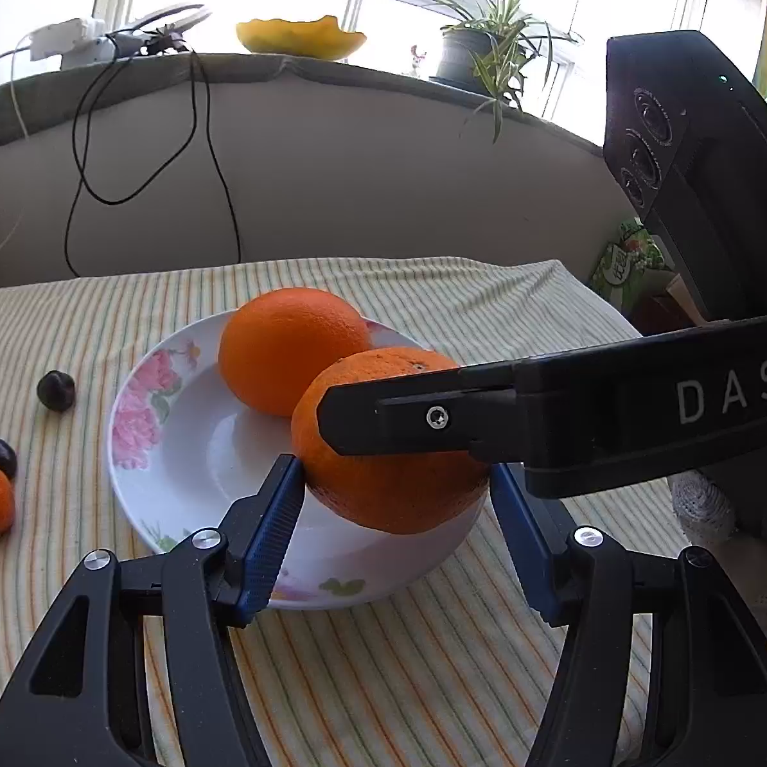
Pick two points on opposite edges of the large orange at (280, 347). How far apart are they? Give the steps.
True span ≈ 6.9 cm
Endpoints: (231, 390), (338, 298)
Span in pixels = √((338 − 231)² + (390 − 298)²) = 141 px
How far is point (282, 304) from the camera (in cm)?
17.8
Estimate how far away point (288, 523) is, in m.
0.099
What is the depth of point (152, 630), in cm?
10.4
